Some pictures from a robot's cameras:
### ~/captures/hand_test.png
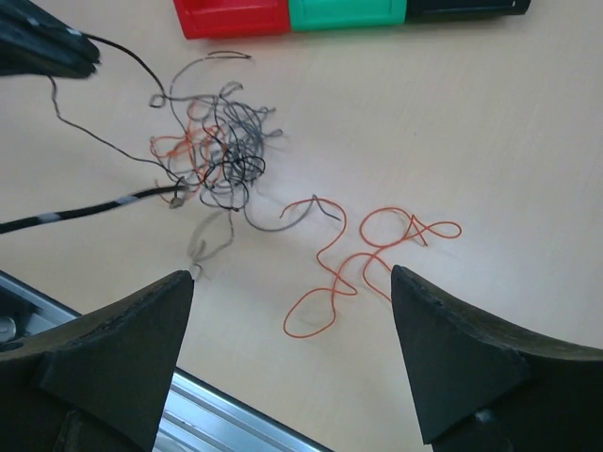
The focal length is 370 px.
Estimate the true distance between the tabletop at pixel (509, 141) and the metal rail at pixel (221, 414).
41.3 centimetres

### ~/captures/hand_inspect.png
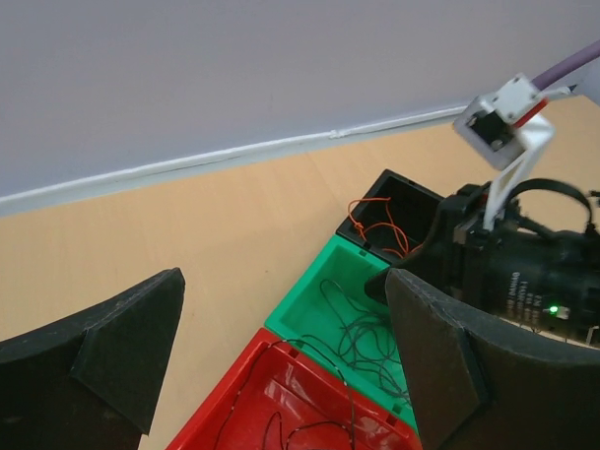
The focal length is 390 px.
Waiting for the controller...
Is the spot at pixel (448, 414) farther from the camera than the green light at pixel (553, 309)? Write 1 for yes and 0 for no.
0

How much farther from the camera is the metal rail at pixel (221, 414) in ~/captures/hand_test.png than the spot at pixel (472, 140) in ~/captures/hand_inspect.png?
16.4 centimetres

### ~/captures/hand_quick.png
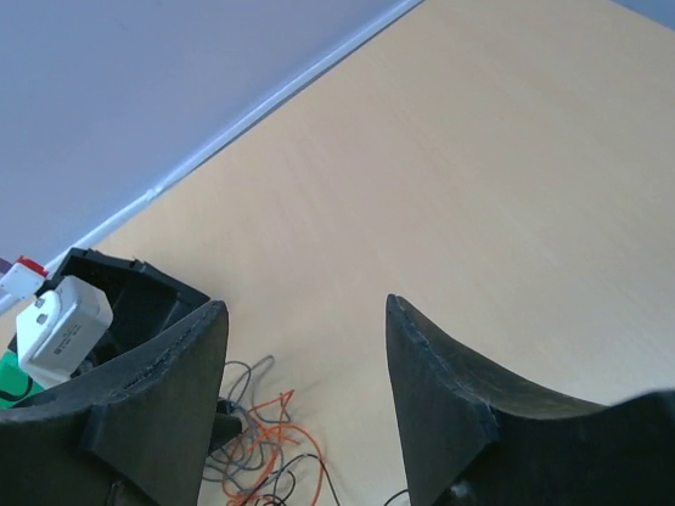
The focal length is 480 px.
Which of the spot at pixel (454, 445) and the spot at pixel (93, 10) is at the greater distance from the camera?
the spot at pixel (93, 10)

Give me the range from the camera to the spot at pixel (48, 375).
25.5 centimetres

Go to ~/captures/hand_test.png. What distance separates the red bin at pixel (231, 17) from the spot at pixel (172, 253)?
26.2 centimetres

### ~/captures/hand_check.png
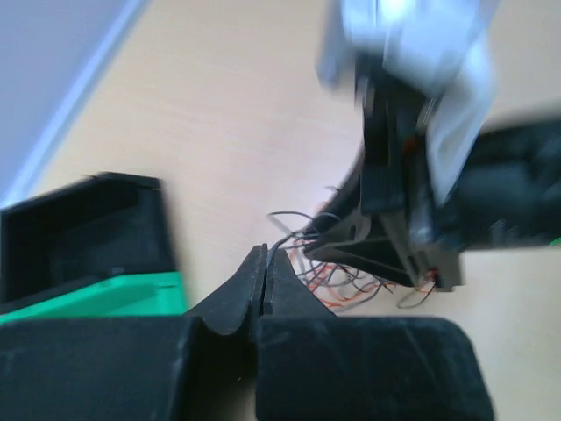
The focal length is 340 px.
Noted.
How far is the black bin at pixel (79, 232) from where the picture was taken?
44.8 centimetres

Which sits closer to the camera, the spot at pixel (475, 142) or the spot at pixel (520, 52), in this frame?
the spot at pixel (475, 142)

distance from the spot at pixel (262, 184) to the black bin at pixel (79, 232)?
25.0 centimetres

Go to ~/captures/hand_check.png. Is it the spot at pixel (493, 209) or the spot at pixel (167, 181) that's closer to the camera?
the spot at pixel (493, 209)

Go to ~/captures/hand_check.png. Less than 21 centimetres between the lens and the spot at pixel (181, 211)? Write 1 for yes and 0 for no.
0

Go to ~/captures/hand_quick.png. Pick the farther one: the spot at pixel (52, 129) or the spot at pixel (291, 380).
the spot at pixel (52, 129)

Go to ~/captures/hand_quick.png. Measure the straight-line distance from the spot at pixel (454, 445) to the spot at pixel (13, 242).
72.4 centimetres

